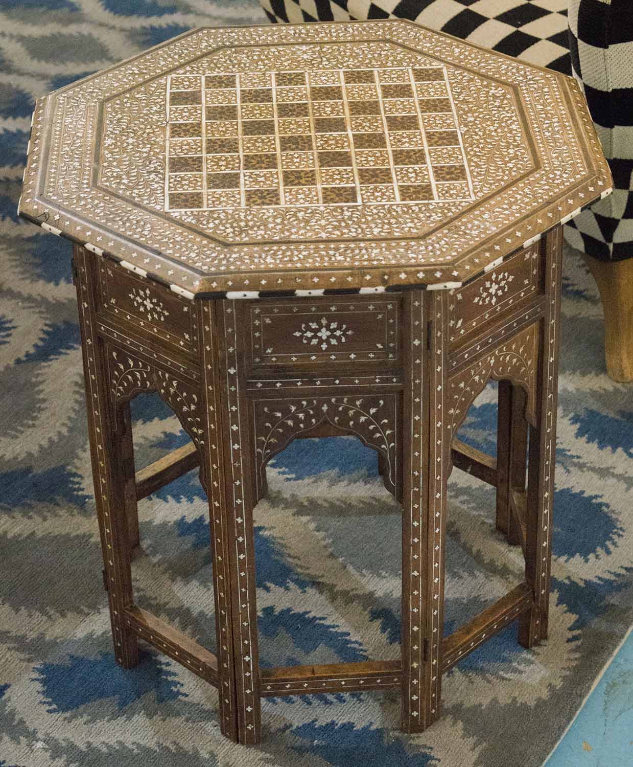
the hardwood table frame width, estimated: 0.5 m
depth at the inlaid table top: 1.7 m
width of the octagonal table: 0.5 m
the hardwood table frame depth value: 1.7 m
